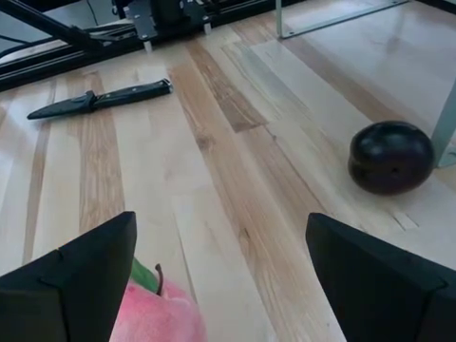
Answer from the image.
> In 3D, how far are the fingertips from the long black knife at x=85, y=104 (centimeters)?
36.1cm
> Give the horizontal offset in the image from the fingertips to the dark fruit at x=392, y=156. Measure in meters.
0.132m to the right
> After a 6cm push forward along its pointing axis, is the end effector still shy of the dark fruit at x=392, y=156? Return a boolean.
true
